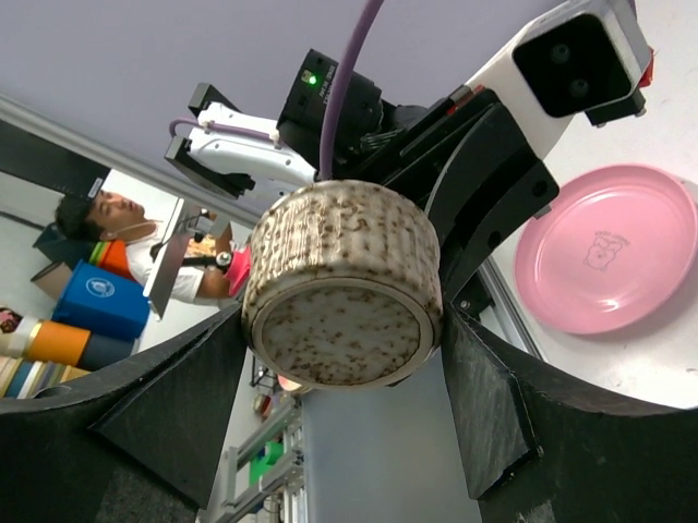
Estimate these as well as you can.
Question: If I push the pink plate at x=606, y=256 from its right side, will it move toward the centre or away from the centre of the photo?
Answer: Toward the centre.

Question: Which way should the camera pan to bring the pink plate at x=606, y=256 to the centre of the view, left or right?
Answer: Right.

